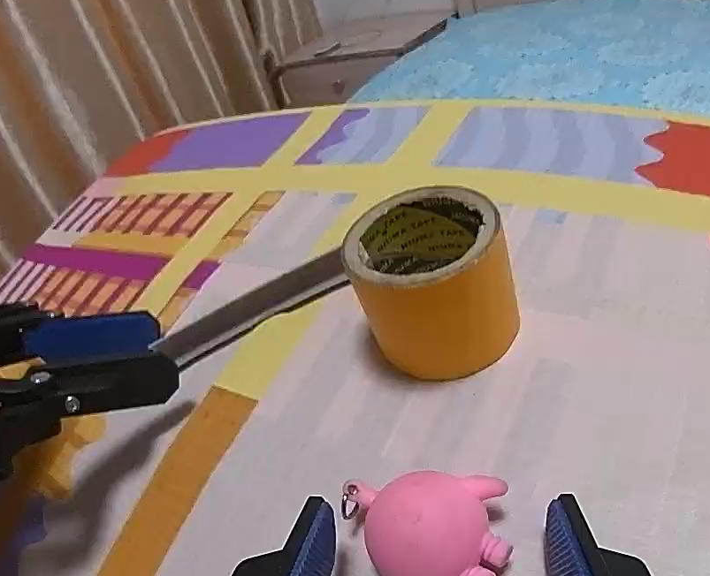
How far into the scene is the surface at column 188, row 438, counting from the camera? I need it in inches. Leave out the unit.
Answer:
7.2
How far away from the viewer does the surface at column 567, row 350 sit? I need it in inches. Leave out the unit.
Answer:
6.1
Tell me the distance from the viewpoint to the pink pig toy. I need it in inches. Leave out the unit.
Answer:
4.2
